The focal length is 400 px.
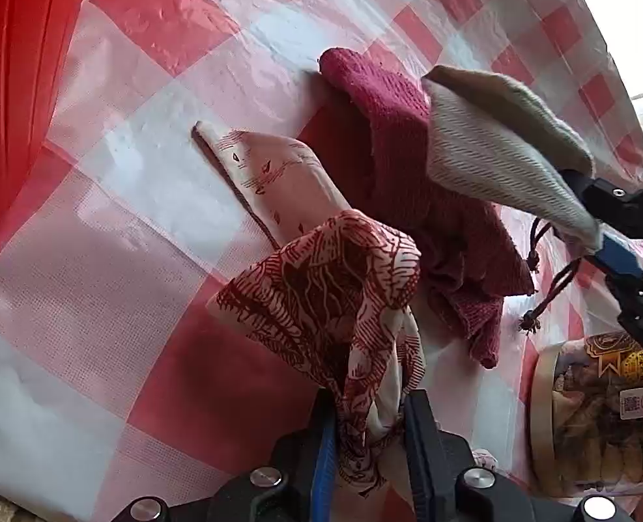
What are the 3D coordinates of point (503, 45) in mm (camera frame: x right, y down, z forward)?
(200, -256, 381)

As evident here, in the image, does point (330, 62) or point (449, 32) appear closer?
point (330, 62)

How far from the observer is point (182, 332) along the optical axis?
115mm

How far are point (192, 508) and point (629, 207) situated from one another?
0.190 metres

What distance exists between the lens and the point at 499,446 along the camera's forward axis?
212mm

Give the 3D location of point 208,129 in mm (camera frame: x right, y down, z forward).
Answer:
(-43, -49, 141)

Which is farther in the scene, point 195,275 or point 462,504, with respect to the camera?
point 195,275

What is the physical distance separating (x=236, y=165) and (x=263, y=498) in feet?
0.368

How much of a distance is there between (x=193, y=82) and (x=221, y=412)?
0.122 meters

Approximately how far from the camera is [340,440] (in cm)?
10.0

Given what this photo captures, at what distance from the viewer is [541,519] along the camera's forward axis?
0.057 meters

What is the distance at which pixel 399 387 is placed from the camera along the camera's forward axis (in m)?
0.101

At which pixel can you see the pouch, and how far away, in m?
[505, 156], 0.138 m

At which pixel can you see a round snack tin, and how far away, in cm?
(598, 411), 20.8 cm

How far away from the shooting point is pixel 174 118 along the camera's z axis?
133 millimetres

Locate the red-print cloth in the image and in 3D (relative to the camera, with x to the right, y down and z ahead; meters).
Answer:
(331, 295), at (0.002, 0.008, 0.096)

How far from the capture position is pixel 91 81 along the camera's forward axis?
11.3 centimetres

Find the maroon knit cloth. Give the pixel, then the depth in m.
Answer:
(427, 209), 0.175 m

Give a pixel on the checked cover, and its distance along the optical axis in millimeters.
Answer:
[180,299], 117 millimeters

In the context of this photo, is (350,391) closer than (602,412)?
Yes

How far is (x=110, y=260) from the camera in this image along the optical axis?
10.5 centimetres

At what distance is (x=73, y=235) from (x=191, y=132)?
0.058 m
